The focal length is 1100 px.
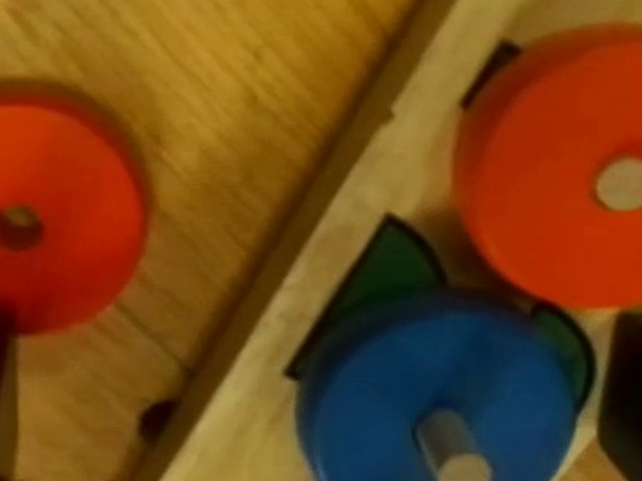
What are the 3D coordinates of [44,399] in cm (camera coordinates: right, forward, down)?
(-4.3, 17.0, 2.5)

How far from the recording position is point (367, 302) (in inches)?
6.13

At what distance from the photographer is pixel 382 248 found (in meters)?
0.154

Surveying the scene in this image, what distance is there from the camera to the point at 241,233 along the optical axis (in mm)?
165

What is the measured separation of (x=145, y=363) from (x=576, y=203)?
0.068 metres

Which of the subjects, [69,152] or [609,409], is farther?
[609,409]

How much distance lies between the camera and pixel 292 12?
154 millimetres

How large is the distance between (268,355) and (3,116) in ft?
0.163

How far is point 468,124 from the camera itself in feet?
0.479

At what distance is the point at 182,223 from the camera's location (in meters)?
0.163

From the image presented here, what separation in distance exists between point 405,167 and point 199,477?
0.054 m

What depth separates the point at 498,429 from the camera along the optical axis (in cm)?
15.6

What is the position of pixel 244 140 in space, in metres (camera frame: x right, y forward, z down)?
(-0.011, 0.160, -0.014)

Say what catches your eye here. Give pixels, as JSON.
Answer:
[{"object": "orange-red ring", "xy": [546, 140]}, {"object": "blue ring", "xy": [382, 372]}]

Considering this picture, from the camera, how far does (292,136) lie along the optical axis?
16.1 cm

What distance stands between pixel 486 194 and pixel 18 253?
0.204ft
